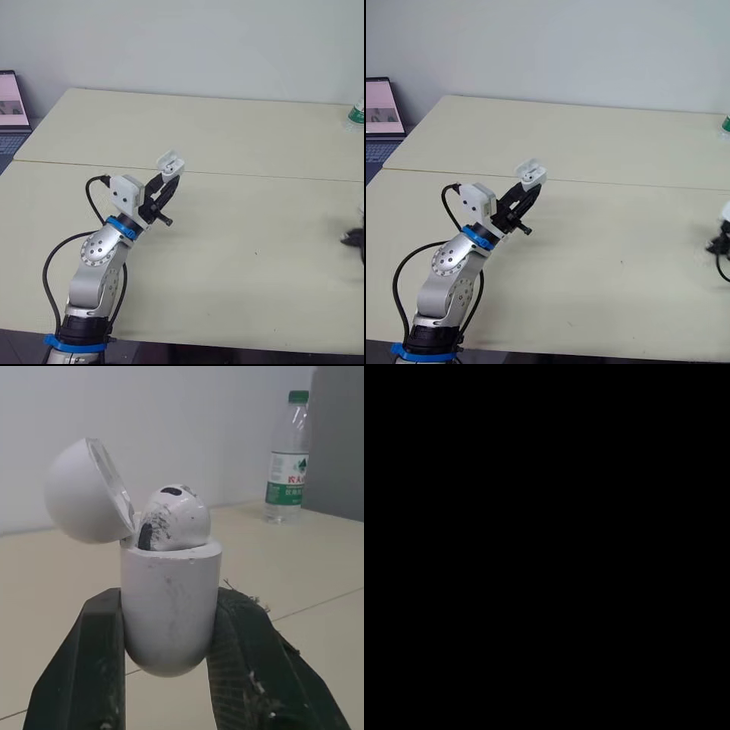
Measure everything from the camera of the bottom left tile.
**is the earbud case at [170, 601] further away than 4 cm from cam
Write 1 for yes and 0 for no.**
1

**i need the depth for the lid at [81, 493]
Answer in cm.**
7 cm.

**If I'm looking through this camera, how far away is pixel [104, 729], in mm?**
56 mm.

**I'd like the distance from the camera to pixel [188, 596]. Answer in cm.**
8 cm.

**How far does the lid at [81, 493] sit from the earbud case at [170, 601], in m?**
0.03 m.

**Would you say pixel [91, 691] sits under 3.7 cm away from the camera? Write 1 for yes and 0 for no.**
0

